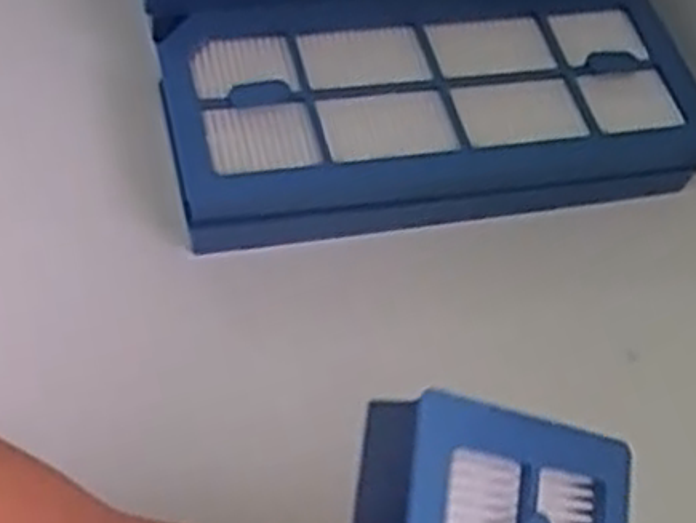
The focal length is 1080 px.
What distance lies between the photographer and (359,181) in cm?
38.2

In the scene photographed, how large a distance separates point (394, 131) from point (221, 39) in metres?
0.075

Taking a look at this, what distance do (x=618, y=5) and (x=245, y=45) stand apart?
0.158 m

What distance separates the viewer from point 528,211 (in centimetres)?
42.2

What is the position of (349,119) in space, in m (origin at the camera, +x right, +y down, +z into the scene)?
(0.001, -0.054, 0.407)

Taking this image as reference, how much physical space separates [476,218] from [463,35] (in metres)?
0.076

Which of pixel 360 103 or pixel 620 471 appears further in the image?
pixel 360 103

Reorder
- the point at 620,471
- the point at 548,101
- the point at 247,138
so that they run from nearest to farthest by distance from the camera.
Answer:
1. the point at 620,471
2. the point at 247,138
3. the point at 548,101

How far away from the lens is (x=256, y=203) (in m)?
0.374

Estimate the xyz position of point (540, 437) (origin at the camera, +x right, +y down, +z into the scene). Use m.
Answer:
(0.045, 0.041, 0.255)

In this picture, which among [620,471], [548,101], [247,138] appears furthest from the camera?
[548,101]

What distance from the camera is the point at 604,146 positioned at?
40.3cm

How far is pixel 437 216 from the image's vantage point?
1.333ft

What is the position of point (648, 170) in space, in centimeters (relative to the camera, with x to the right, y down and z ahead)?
(11.5, -3.5, 41.6)

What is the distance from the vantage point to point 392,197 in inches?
15.40

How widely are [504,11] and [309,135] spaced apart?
0.101 meters

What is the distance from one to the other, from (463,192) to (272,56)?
0.090 metres

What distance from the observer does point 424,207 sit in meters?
0.400

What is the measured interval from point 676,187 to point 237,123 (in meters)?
0.182

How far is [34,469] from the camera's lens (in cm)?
27.5

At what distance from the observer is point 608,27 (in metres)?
0.449

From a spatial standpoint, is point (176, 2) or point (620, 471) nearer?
point (620, 471)

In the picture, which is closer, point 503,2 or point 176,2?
point 176,2
